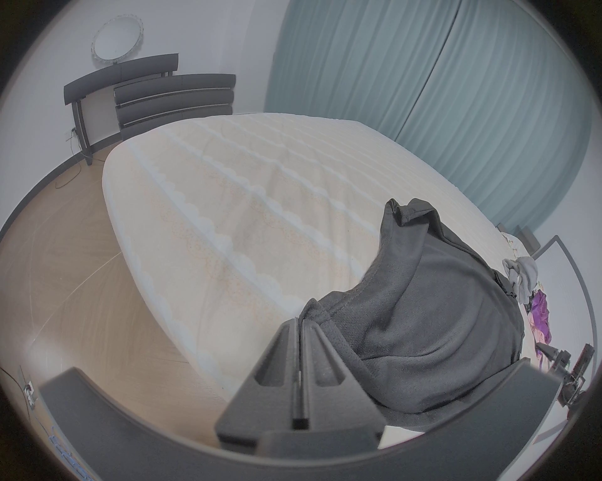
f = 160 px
How far off is pixel [317, 264] from whoever took this picture?
(a) 153 mm (b) 257 mm (c) 431 mm (d) 722 mm
a
Please tell me the depth of pixel [427, 151] as seen from the camera.
(a) 1825 mm (b) 628 mm (c) 1071 mm
c
Distance of pixel [338, 95] from the lens?
(a) 1219 mm (b) 608 mm (c) 2444 mm (d) 4902 mm
a
Are the camera and pixel [366, 136] separated by more than 1300 mm?
(a) Yes (b) No
b
Which is the closer of the two, pixel [340, 166] or pixel [410, 186]?
(a) pixel [410, 186] (b) pixel [340, 166]
b
What's the depth to pixel [244, 329]?
(a) 152 mm (b) 72 mm (c) 104 mm
c
What's the as-the-crow-flies distance from pixel [366, 136] to pixel [338, 95]?
(a) 518 mm (b) 1053 mm
b
